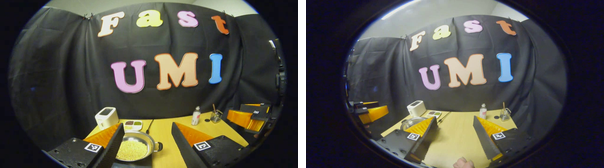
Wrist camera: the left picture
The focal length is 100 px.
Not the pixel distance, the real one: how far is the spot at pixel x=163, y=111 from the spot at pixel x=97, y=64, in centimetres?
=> 77.1 centimetres
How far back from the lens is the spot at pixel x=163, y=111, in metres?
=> 0.798 metres
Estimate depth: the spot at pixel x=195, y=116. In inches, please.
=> 24.2 inches
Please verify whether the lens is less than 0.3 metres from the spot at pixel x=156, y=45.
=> no
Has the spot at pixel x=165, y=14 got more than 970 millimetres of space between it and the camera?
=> no
